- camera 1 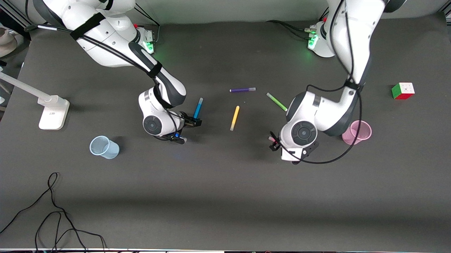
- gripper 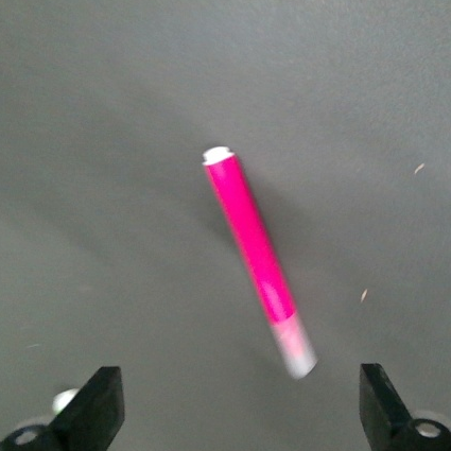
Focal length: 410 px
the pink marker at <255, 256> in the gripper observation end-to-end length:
5.6 inches
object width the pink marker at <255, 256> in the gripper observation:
0.7 inches
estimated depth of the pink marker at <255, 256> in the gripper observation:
8.5 inches
